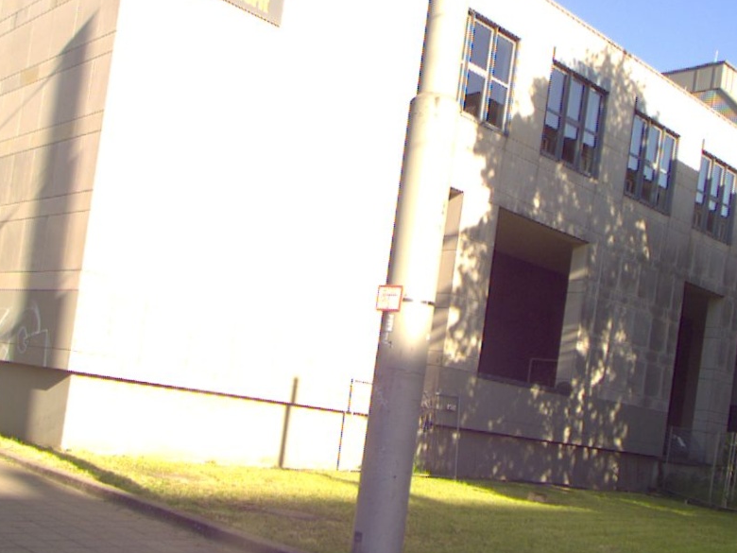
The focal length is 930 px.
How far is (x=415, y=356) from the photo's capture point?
727 centimetres

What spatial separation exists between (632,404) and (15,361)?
17530 mm

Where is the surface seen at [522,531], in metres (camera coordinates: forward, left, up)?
(12.79, -2.14, -3.41)

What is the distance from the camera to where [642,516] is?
18175 millimetres

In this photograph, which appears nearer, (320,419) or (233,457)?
(233,457)

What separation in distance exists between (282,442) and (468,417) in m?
5.51

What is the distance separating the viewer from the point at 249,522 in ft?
34.0

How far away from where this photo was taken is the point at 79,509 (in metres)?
10.3

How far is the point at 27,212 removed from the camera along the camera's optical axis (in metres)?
17.4

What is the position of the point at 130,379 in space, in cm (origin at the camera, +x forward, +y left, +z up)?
(1589, 413, -171)

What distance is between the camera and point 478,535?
38.9ft

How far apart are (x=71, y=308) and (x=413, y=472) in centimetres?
985

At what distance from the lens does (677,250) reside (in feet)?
94.0

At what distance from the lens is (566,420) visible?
24808mm

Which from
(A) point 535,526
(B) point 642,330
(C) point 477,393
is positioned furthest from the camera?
(B) point 642,330

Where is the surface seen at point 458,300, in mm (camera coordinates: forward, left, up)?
(21898, -2083, -564)

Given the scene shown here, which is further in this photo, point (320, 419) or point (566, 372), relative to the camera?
point (566, 372)

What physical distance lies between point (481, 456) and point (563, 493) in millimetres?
2173

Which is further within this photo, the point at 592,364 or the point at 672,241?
the point at 672,241

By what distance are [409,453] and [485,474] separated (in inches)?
635

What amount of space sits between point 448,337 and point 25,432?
9.64 metres

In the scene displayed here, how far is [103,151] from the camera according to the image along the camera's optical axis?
51.5 feet

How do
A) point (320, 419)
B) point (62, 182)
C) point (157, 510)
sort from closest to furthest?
point (157, 510), point (62, 182), point (320, 419)
